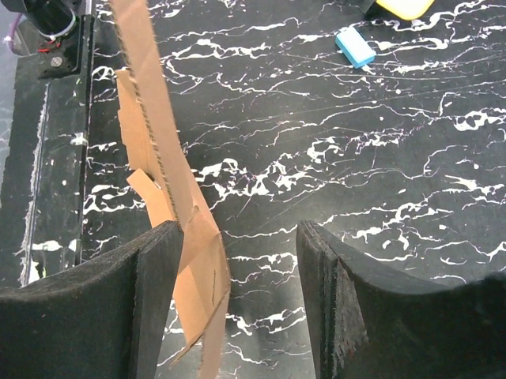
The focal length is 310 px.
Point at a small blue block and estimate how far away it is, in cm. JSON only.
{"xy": [350, 41], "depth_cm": 43.7}
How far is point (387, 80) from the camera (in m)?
0.426
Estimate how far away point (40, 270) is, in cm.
39.8
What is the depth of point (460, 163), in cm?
37.8
